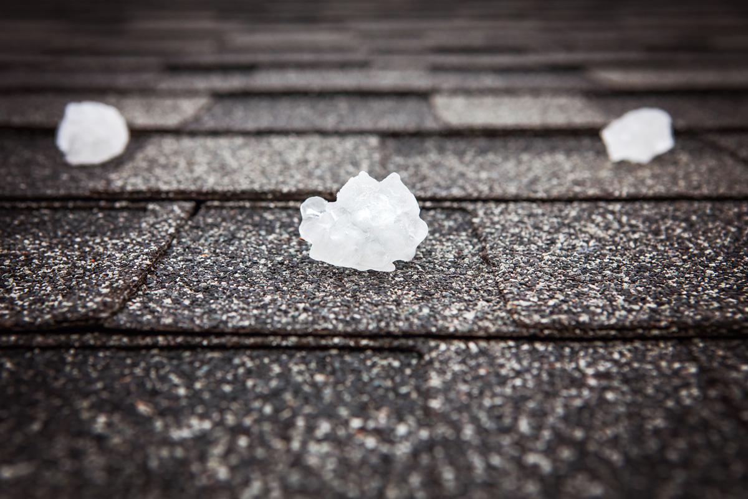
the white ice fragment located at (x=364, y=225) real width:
4.8 cm
